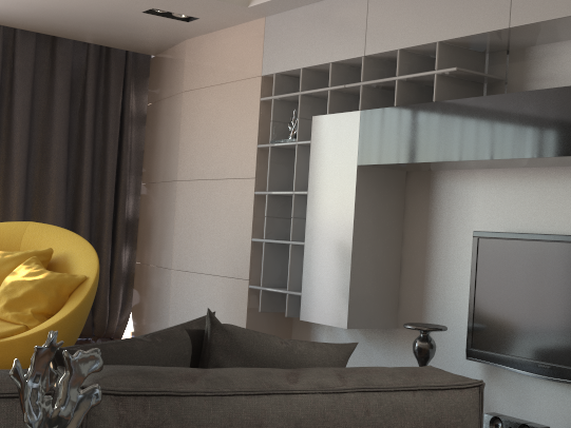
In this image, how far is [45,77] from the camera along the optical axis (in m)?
7.79

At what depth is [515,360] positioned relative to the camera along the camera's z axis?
15.1ft

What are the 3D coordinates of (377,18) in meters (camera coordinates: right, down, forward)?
(0.53, -1.12, 5.35)

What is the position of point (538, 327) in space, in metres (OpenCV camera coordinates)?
(1.25, 0.56, 4.50)

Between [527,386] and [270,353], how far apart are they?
2.67m

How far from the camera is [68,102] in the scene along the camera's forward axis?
7.80 metres

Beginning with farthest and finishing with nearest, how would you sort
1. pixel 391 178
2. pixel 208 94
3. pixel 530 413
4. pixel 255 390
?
pixel 208 94
pixel 391 178
pixel 530 413
pixel 255 390

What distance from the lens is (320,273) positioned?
565 cm

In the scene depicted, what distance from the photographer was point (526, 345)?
4.56 metres

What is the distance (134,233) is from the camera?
8307 mm

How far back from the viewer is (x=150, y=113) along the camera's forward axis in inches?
322

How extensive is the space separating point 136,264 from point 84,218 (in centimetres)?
64

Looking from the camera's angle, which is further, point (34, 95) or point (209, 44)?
point (34, 95)

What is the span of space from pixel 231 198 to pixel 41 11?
189 cm

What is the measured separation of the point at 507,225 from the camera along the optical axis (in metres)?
4.91

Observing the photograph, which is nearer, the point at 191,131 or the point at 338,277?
the point at 338,277

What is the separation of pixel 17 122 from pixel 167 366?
18.4 ft

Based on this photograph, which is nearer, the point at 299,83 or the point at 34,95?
the point at 299,83

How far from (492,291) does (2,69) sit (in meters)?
4.62

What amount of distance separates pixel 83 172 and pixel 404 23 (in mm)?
3710

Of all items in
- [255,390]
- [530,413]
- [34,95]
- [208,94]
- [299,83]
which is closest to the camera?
[255,390]

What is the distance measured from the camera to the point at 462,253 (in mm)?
5173

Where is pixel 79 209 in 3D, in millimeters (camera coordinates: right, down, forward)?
(-1729, -37, 7955)
